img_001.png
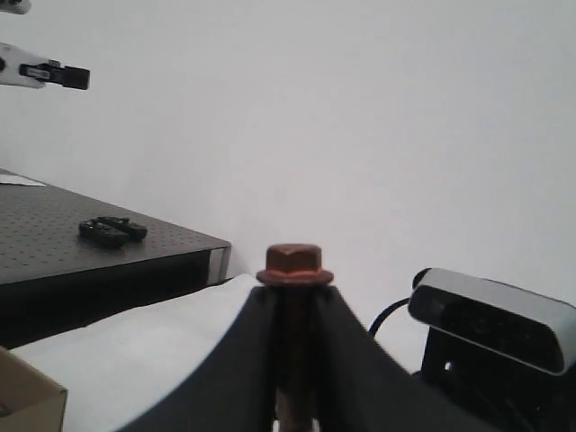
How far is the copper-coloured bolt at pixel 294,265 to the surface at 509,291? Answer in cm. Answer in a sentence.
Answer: The straight-line distance between the copper-coloured bolt at pixel 294,265 and the surface at 509,291 is 15 cm.
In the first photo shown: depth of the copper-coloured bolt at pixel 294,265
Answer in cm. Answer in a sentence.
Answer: The camera sees the copper-coloured bolt at pixel 294,265 at a depth of 11 cm.
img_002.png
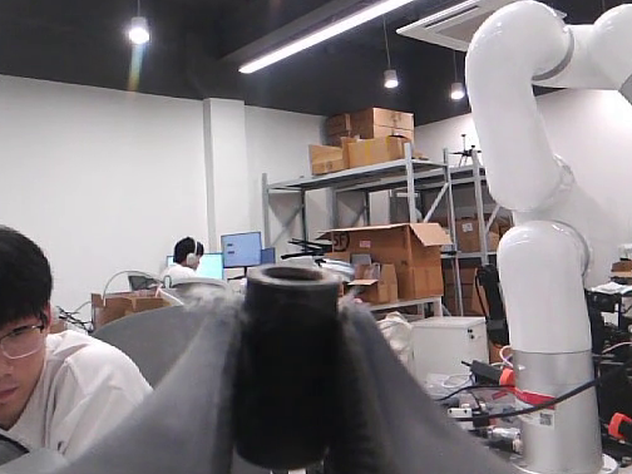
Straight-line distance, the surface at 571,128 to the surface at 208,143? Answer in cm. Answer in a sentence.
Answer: The segment joining the surface at 571,128 and the surface at 208,143 has a length of 279 cm.
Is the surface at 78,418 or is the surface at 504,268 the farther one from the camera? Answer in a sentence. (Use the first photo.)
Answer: Between the surface at 78,418 and the surface at 504,268, the one lying at greater depth is the surface at 504,268.
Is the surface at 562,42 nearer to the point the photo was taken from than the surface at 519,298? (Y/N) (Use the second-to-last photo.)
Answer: N.
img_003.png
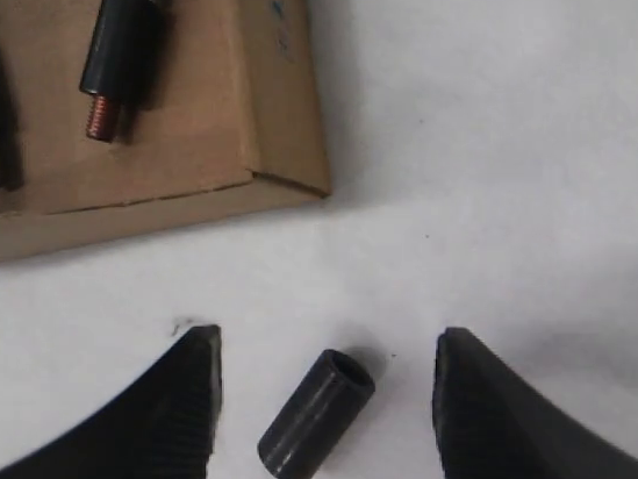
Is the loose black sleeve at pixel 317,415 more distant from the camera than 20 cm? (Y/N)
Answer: N.
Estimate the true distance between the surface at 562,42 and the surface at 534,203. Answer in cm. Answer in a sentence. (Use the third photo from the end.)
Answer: Measured in 3D, the distance from the surface at 562,42 to the surface at 534,203 is 23 cm.
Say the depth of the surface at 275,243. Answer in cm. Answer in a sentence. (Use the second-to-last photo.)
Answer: From the lens, the surface at 275,243 is about 481 cm away.
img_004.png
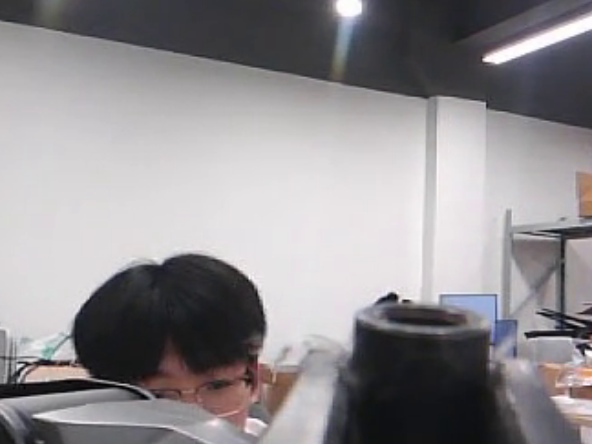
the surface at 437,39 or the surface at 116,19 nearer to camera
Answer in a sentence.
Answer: Between the surface at 437,39 and the surface at 116,19, the one closer to the camera is the surface at 116,19.
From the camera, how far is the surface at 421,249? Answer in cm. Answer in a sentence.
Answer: Relative to the camera, the surface at 421,249 sits at a depth of 453 cm.
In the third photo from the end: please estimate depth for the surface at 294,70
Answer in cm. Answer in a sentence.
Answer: The z-distance from the camera to the surface at 294,70 is 522 cm.
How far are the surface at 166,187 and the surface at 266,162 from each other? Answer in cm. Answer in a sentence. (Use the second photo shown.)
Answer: A string stretched from the surface at 166,187 to the surface at 266,162 would measure 93 cm.
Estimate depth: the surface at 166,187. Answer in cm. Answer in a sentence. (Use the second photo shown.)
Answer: From the lens, the surface at 166,187 is about 429 cm away.
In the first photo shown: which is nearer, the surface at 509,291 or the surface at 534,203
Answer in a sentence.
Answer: When the surface at 509,291 and the surface at 534,203 are compared by distance to the camera, the closer is the surface at 509,291.
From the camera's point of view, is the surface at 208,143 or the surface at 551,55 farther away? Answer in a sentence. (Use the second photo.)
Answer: Depth comparison of the surface at 551,55 and the surface at 208,143: the farther is the surface at 208,143.
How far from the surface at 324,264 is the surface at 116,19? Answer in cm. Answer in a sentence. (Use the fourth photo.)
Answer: The surface at 116,19 and the surface at 324,264 are 146 cm apart.
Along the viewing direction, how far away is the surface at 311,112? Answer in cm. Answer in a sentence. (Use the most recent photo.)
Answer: The surface at 311,112 lies at roughly 441 cm from the camera.
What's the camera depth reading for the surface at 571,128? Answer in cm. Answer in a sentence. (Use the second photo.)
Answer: The surface at 571,128 sits 480 cm from the camera.
